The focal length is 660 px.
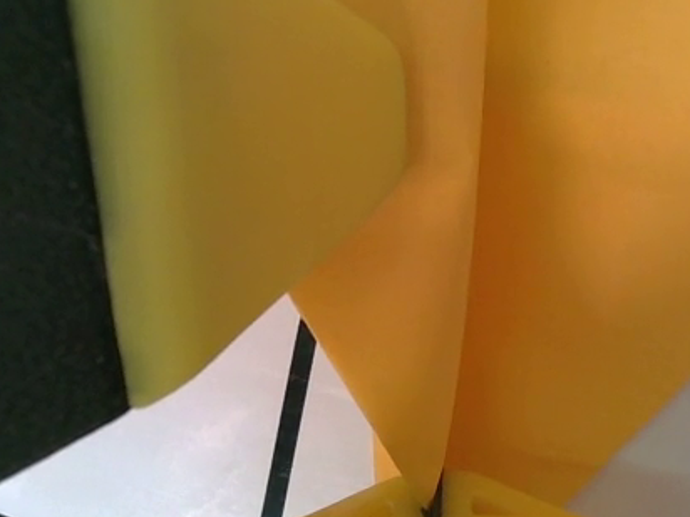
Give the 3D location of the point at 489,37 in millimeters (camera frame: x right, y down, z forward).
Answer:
(22, -33, 98)

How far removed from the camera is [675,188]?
9.1cm

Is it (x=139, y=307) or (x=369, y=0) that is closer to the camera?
(x=139, y=307)

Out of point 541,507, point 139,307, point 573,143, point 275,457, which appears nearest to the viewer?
point 139,307

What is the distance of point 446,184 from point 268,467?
0.059 meters

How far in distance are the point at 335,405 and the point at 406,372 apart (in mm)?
25

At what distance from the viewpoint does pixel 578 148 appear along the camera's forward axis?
0.095 meters

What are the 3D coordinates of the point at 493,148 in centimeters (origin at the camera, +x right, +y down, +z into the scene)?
(2.2, -1.7, 9.8)

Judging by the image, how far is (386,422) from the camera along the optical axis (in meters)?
0.092

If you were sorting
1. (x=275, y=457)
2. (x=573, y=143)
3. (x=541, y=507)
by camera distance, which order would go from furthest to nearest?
(x=275, y=457) > (x=573, y=143) > (x=541, y=507)

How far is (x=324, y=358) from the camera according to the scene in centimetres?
11.5

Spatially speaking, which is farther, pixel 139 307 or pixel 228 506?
pixel 228 506

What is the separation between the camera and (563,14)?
3.74 inches

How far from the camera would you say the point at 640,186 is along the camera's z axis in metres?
0.092

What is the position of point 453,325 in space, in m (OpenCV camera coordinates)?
(0.015, 0.010, 0.093)

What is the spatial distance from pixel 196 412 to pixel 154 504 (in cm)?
1.9

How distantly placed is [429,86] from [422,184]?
0.046 feet

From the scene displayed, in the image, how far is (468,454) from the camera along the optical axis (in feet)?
0.331

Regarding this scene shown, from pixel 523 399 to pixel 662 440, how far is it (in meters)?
0.021

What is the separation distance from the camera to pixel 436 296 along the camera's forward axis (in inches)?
3.69

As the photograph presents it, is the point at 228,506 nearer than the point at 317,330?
No

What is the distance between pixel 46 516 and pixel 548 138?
0.390 ft

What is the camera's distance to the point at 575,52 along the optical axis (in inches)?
3.73
